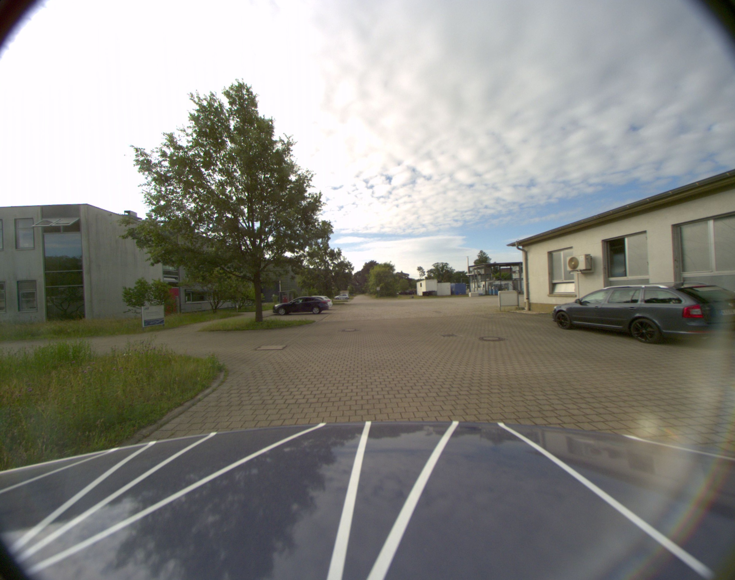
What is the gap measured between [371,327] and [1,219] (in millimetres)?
24580

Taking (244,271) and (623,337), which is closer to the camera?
(623,337)

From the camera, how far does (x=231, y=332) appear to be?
11.8 meters

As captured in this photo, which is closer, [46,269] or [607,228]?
[607,228]

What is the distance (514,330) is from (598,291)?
3.74 metres

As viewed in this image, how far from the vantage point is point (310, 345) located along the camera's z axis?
352 inches

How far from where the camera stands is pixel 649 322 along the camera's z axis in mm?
6302

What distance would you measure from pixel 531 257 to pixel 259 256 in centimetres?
1461

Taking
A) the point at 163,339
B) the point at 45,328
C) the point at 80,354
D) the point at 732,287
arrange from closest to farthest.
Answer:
1. the point at 80,354
2. the point at 732,287
3. the point at 163,339
4. the point at 45,328

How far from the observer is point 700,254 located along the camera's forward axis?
7.58 metres

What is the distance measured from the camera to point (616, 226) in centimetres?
991

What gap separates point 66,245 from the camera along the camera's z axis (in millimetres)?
17836

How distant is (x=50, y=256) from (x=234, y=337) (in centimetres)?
1688

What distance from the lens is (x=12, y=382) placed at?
15.5ft

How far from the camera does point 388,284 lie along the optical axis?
6862cm

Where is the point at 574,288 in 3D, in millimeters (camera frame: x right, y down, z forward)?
(9846, -224, 12380)

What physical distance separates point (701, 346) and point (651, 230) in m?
5.11

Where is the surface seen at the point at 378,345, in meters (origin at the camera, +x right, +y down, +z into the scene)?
(0.32, 1.84, 9.06)

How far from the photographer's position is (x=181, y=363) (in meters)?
4.77

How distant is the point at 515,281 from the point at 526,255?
1984 inches

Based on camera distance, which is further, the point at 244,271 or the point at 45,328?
the point at 45,328

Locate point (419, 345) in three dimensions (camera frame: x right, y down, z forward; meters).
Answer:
(1.74, 1.83, 8.96)

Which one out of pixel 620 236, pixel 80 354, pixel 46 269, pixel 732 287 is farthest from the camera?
pixel 46 269
